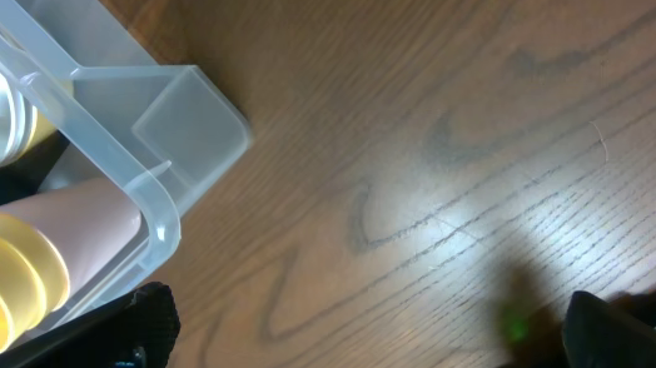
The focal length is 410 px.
Is the container at x=155, y=129 still farther away than 12 centimetres along the line the tool tip is pointing? Answer: Yes.
What distance is the yellow cup at x=19, y=282 from the robot's fingertips? Answer: Approx. 21.9 centimetres.
Is the container at x=155, y=129 rightward of where the gripper currently is? Answer: No.
